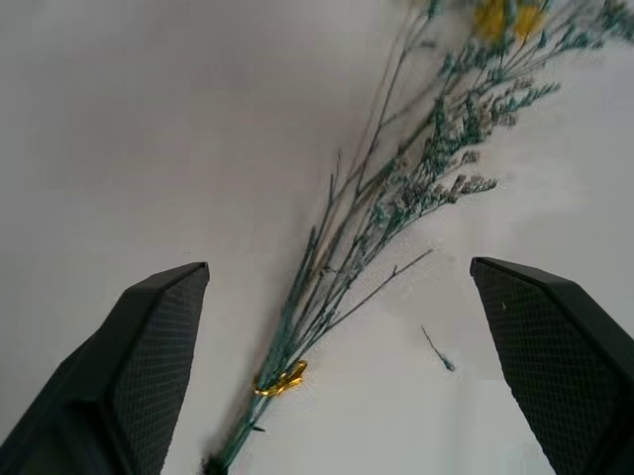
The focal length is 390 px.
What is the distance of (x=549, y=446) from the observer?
72 mm

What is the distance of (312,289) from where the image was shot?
180 mm

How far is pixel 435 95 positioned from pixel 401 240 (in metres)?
0.071

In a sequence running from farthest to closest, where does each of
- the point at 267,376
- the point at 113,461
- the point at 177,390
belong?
the point at 267,376 → the point at 177,390 → the point at 113,461

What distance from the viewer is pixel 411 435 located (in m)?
0.174

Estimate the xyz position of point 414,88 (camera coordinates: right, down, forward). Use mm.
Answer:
(50, -72, 189)

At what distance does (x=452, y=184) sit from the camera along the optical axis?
0.187 meters

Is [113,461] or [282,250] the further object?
[282,250]

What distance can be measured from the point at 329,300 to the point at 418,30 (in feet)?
0.459

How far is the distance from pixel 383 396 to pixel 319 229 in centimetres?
8.2

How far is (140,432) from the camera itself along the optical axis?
0.213 ft

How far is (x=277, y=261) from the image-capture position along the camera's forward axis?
184 millimetres

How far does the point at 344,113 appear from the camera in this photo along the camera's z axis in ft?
0.622

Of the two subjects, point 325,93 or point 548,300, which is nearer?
point 548,300

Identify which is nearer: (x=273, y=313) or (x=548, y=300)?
(x=548, y=300)

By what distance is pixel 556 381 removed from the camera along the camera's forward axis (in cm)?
7.1

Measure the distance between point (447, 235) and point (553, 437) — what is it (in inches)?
4.75

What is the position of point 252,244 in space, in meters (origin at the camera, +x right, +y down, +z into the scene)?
(-0.028, 0.004, 0.186)

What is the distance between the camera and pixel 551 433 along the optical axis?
7.2 cm

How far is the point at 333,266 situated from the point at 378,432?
0.257 ft

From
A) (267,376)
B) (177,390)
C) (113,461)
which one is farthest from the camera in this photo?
(267,376)

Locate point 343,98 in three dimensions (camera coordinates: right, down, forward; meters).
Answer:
(0.016, -0.067, 0.190)

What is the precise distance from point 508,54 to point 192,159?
0.161m
